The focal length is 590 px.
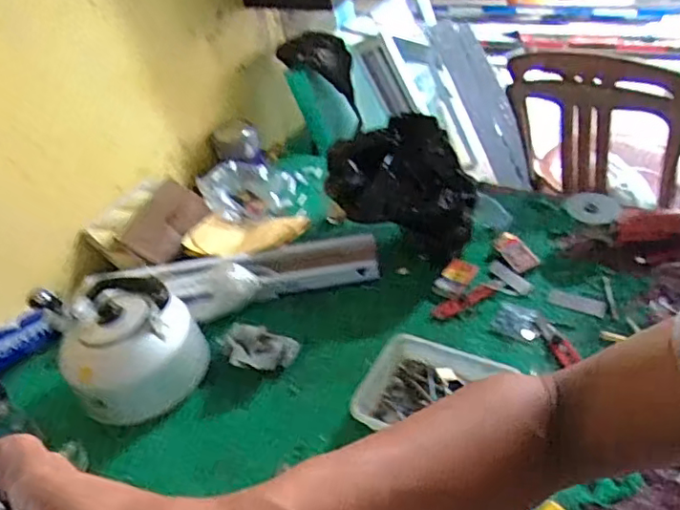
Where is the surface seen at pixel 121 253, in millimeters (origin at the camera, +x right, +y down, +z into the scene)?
(-469, -3, 1308)

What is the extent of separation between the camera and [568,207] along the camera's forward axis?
3.835 feet

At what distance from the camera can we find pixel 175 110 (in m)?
1.462

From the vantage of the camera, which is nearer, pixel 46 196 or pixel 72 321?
pixel 72 321

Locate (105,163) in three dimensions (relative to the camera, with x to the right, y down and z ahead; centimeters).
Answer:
(-50.2, -19.6, 130.4)

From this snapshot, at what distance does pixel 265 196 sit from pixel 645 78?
2.977 ft

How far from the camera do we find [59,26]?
117.7cm

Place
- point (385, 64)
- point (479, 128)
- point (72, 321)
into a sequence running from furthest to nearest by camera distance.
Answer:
point (479, 128) > point (385, 64) > point (72, 321)

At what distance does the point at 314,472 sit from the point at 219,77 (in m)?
1.423

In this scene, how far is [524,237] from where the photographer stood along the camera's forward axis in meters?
1.182

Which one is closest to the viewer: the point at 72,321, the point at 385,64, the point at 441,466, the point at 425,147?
the point at 441,466

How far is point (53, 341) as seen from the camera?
3.847 feet

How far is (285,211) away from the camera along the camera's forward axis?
144.4 cm

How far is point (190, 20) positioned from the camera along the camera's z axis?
4.741 ft

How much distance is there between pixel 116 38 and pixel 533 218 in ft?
3.143

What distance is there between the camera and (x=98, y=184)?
1.291 m

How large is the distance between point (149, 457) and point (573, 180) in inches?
52.42

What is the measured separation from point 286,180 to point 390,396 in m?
0.694

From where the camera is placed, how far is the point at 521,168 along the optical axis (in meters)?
2.160

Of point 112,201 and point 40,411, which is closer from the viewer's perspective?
point 40,411

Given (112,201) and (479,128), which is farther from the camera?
(479,128)

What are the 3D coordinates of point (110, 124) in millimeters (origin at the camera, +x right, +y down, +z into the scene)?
(-495, -282, 1312)

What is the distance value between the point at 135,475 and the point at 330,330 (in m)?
0.474
